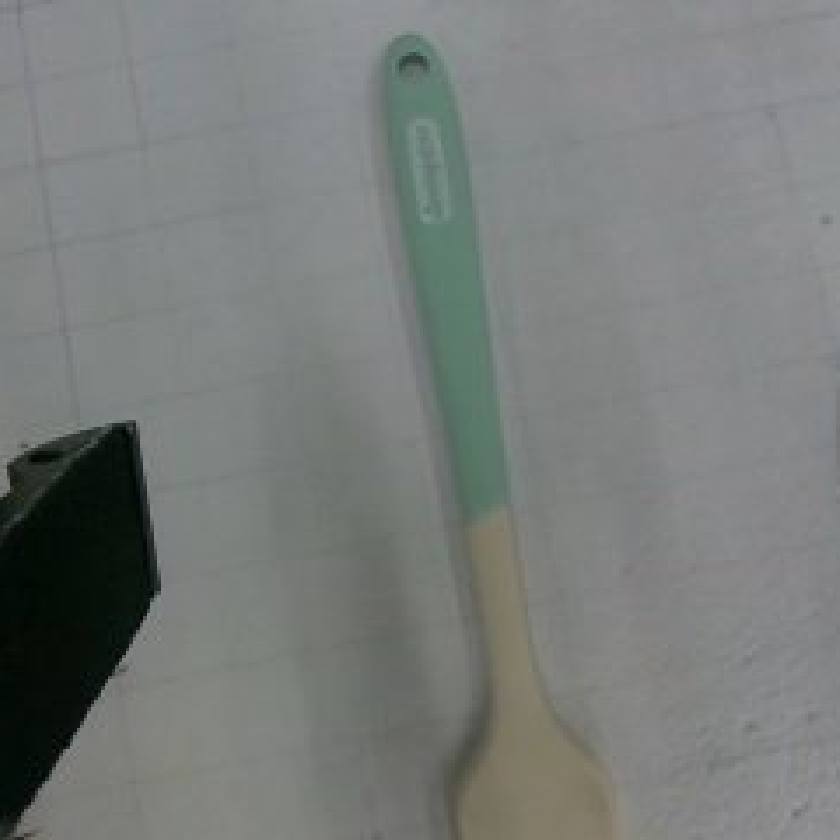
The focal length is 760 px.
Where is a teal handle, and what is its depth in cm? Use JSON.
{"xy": [432, 183], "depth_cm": 17.1}
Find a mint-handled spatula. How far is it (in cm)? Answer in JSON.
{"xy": [537, 796], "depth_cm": 15.7}
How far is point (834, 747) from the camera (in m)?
0.159
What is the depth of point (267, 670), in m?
0.161
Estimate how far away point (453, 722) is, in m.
0.159
